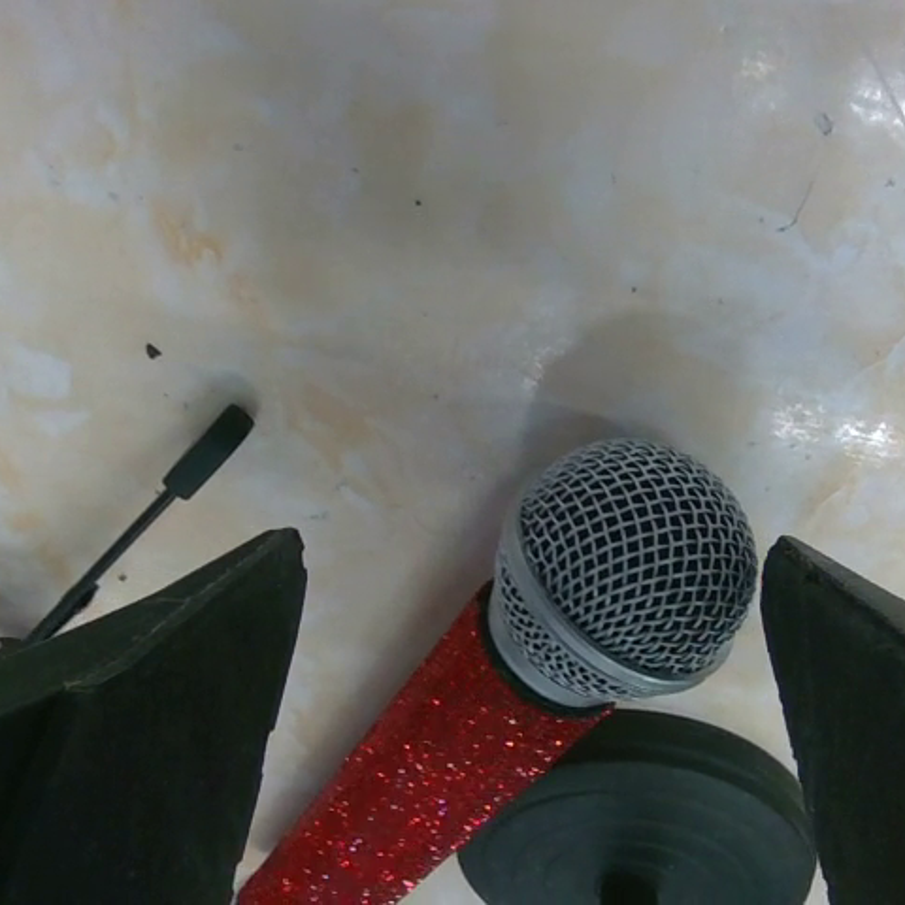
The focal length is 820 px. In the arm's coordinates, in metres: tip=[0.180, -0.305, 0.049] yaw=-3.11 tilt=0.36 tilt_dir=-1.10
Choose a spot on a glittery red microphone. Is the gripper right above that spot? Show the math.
Glittery red microphone: at (602, 626)
Spot straight below the gripper: (524, 558)
Error right in the picture ≈ 0.015 m
Error up in the picture ≈ -0.004 m
Picture right, in the arm's axes = (cos(yaw), sin(yaw)) = (cos(-3.11), sin(-3.11)) = (-1.000, -0.032)
Picture up, in the arm's axes = (-sin(yaw), cos(yaw)) = (0.032, -1.000)
Move = error right * picture right + error up * picture up = 0.015 * (-1.000, -0.032) + (-0.004) * (0.032, -1.000) = (-0.015, 0.004) m
Goal = tip + move = (0.180, -0.305) + (-0.015, 0.004) = (0.165, -0.301) m
Length of the move = sqrt((-0.015)^2 + 0.004^2) = 0.016 m
Lined up (within 0.02 m)? 0.016 < 0.02, so yes
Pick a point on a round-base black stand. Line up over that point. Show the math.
Round-base black stand: at (662, 821)
Spot straight below the gripper: (524, 558)
Error right in the picture ≈ 0.035 m
Error up in the picture ≈ -0.114 m
Picture right, in the arm's axes = (cos(yaw), sin(yaw)) = (cos(-3.11), sin(-3.11)) = (-1.000, -0.032)
Picture up, in the arm's axes = (-sin(yaw), cos(yaw)) = (0.032, -1.000)
Move = error right * picture right + error up * picture up = 0.035 * (-1.000, -0.032) + (-0.114) * (0.032, -1.000) = (-0.039, 0.113) m
Goal = tip + move = (0.180, -0.305) + (-0.039, 0.113) = (0.141, -0.192) m
Length of the move = sqrt((-0.039)^2 + 0.113^2) = 0.120 m
Lined up to begin with (within 0.02 m)? 0.120 >= 0.02, so no
